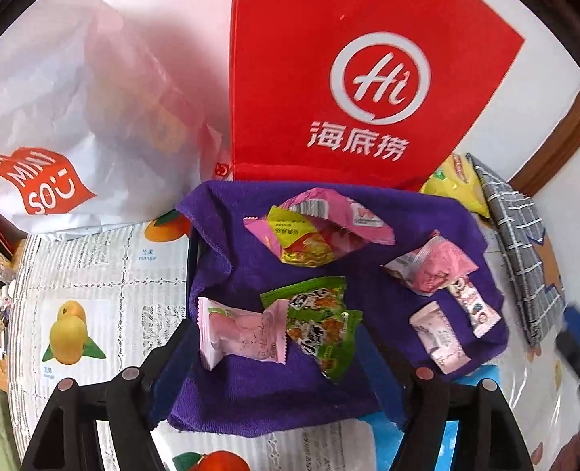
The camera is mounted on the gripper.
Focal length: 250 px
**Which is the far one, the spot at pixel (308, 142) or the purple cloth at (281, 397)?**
spot at pixel (308, 142)

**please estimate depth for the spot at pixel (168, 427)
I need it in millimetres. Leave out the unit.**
136

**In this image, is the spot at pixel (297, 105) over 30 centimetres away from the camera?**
no

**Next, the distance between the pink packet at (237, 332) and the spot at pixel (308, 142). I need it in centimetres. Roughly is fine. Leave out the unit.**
17

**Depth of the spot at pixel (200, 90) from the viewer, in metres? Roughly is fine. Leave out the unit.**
0.24

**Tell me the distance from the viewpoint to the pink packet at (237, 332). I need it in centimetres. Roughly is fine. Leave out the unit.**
16

